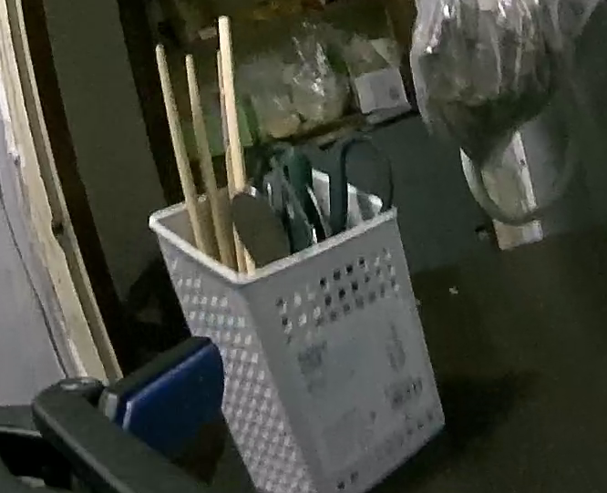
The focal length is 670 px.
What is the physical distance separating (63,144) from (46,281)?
0.772ft

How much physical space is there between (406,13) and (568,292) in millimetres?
1738

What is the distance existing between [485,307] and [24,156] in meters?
0.783

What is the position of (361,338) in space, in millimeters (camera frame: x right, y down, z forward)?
(30, 50, 362)

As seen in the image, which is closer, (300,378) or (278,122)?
(300,378)

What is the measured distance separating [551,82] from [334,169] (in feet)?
1.285

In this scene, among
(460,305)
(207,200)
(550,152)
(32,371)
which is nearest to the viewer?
(207,200)

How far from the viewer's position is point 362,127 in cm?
217.2

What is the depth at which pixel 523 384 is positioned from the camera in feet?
1.409

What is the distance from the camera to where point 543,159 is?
94.2 centimetres

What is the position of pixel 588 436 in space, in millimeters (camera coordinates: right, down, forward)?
(153, 109, 341)

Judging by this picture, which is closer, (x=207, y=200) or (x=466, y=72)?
(x=207, y=200)

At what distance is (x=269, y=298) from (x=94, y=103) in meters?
2.065

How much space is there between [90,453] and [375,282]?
0.986 ft

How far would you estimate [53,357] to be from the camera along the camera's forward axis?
1081 mm

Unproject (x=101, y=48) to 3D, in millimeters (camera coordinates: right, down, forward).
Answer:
(-711, -649, 2178)

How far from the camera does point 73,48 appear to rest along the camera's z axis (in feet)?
7.133

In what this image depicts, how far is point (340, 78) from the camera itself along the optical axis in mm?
2226

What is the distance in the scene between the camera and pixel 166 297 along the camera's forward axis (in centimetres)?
199.6

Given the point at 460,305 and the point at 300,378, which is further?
the point at 460,305

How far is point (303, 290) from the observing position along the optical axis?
13.37 inches

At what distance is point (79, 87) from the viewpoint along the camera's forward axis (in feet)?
7.198

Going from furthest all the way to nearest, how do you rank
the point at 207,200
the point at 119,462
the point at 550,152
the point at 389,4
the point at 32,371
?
the point at 389,4
the point at 32,371
the point at 550,152
the point at 207,200
the point at 119,462
